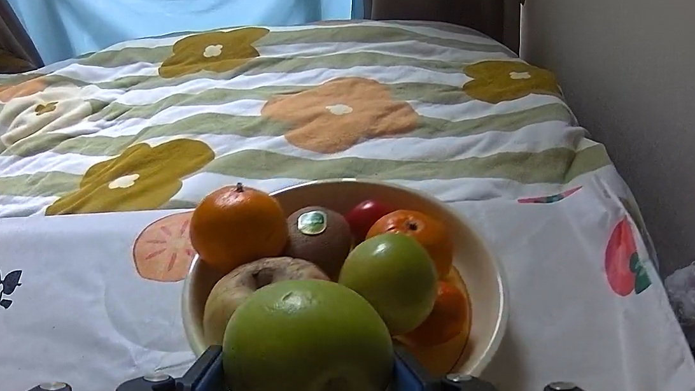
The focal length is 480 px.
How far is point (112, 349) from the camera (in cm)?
29.6
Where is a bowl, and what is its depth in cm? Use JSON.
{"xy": [450, 358], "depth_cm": 25.9}
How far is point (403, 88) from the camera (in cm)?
91.7
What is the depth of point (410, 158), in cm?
74.7
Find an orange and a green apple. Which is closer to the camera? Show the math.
Orange: at (238, 223), depth ≈ 27.3 cm
Green apple: at (391, 269), depth ≈ 23.7 cm
Depths: 23.7 < 27.3
Answer: green apple
